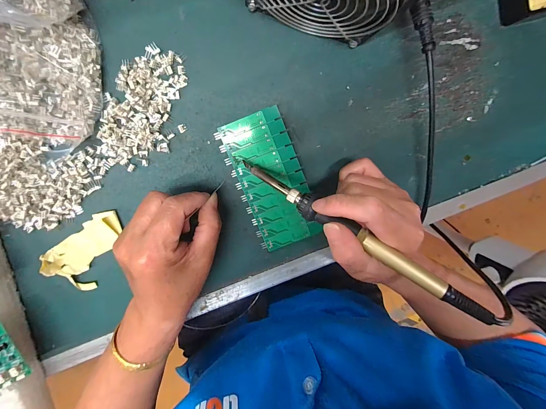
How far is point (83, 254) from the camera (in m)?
0.25
